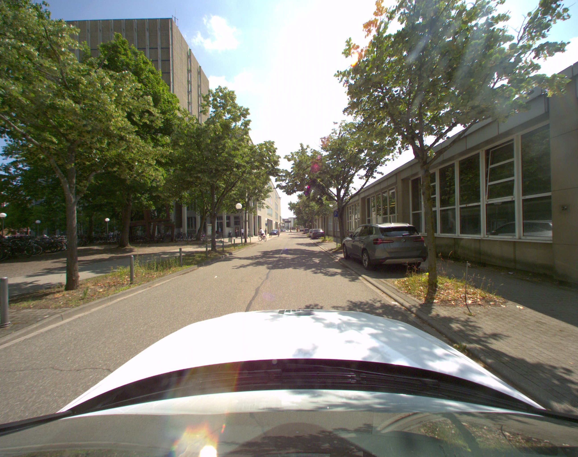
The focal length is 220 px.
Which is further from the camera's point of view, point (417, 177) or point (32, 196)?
point (32, 196)

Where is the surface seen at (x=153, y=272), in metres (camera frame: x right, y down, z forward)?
(-4.82, 1.54, 7.46)

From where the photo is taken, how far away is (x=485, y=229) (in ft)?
24.8

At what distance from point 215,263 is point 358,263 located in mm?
6511

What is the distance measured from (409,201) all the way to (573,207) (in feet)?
25.1

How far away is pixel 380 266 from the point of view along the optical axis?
8.27 metres

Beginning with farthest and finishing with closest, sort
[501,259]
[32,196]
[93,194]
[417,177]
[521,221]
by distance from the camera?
[32,196]
[93,194]
[417,177]
[501,259]
[521,221]

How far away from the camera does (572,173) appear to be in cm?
477

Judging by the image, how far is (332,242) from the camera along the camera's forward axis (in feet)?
72.9

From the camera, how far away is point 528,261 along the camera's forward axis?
19.7ft

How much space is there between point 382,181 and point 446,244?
675 centimetres

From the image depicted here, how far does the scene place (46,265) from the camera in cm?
896

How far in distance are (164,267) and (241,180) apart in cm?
959

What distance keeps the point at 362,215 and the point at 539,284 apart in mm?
14990

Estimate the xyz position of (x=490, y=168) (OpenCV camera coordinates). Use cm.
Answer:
(694, -204, 759)

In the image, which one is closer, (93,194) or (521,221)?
(521,221)

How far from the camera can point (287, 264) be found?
9.29 m

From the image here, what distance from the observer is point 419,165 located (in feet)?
17.2

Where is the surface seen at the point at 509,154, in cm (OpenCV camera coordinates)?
(681, -228, 681)

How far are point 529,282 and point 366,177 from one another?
805 centimetres

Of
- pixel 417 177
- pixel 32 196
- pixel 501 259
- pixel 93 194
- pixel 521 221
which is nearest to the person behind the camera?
pixel 521 221

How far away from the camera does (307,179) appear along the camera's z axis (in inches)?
582

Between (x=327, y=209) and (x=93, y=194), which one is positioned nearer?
(x=93, y=194)
